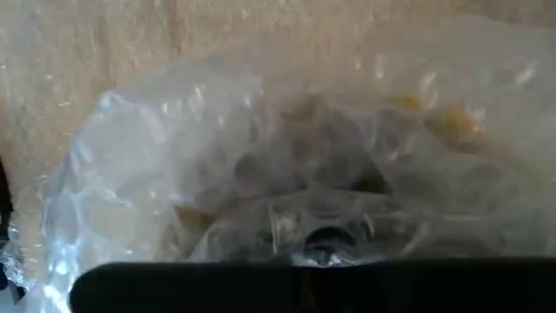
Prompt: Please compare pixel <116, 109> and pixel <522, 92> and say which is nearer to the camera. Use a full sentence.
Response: For pixel <116, 109> versus pixel <522, 92>, closer to the camera is pixel <522, 92>.

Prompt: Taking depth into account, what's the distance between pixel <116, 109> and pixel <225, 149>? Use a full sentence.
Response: The straight-line distance between pixel <116, 109> and pixel <225, 149> is 69 mm.

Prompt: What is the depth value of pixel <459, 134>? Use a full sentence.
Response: The camera sees pixel <459, 134> at a depth of 125 mm.

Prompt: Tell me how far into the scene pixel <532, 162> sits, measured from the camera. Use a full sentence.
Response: Seen from the camera, pixel <532, 162> lies at a depth of 121 mm.

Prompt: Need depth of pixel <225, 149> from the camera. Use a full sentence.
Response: In this image, the depth of pixel <225, 149> is roughly 143 mm.

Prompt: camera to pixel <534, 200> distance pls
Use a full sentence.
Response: The estimated depth of pixel <534, 200> from the camera is 122 mm.

